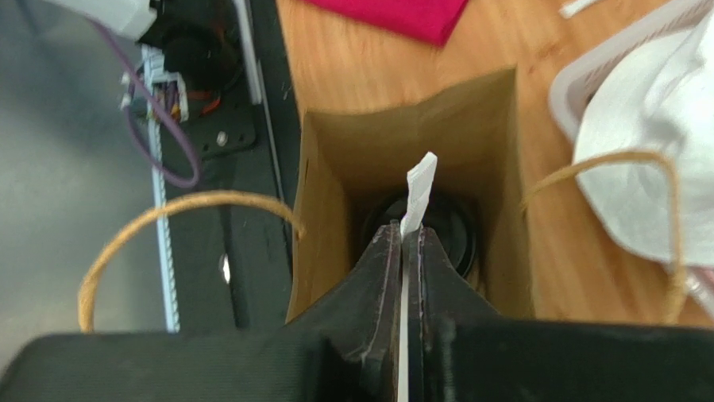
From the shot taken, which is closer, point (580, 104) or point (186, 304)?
point (580, 104)

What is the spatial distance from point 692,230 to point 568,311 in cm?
16.1

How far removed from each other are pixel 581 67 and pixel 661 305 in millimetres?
233

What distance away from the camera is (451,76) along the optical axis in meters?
0.550

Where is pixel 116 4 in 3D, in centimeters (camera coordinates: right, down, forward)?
(-19.4, -16.0, 42.6)

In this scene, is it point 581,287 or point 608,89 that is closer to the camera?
point 608,89

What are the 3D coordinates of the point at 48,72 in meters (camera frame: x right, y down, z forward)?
(-0.362, -0.153, 0.631)

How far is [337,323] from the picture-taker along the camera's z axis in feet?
0.265

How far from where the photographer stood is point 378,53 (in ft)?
1.881

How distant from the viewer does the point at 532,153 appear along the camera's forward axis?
515 mm

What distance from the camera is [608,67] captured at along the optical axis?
1.419 feet

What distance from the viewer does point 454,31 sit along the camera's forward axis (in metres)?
0.566

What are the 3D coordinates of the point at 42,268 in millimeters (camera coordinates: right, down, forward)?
(-323, 69, 562)

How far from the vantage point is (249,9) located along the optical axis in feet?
2.044

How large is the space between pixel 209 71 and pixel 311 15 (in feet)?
0.492

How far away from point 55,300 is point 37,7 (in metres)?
0.372

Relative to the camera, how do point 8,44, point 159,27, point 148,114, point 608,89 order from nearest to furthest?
point 608,89 → point 159,27 → point 148,114 → point 8,44

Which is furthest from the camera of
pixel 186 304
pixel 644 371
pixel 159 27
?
pixel 186 304

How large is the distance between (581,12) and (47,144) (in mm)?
620

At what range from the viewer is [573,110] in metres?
0.419

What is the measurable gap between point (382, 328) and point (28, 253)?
600mm

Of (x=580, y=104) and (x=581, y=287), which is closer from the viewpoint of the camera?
(x=580, y=104)

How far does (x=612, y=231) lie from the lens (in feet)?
1.200
